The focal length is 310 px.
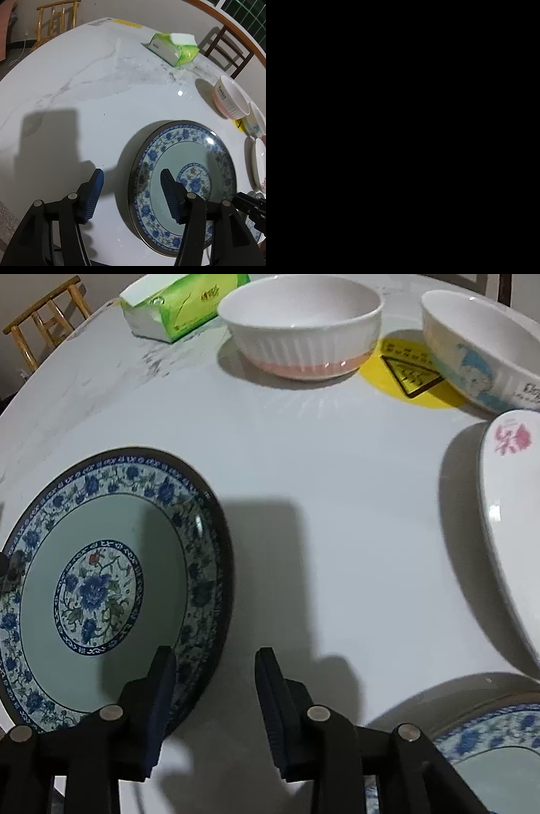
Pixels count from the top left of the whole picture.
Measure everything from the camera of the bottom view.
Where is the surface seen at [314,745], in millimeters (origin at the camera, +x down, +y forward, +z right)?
(51, 67, 14)

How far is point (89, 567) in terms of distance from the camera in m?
0.167

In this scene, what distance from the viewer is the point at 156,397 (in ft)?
0.755

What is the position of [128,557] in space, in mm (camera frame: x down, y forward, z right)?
(7, 164, -81)

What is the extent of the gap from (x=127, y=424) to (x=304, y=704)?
0.795ft

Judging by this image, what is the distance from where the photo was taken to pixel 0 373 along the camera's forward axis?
1.275m

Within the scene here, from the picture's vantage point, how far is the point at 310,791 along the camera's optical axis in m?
0.106

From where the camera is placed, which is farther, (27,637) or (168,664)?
(27,637)

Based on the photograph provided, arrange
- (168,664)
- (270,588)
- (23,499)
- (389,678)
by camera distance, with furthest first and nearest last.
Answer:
(23,499) → (270,588) → (389,678) → (168,664)

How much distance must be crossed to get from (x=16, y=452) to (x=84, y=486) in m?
0.204

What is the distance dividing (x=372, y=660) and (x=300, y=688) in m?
0.052

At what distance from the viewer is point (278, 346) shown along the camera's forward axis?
0.156 metres

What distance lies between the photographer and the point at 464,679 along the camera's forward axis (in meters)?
0.115

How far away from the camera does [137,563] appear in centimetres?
16.1

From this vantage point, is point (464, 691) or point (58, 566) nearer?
point (464, 691)

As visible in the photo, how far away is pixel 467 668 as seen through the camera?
4.59 inches

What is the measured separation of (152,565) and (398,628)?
131mm
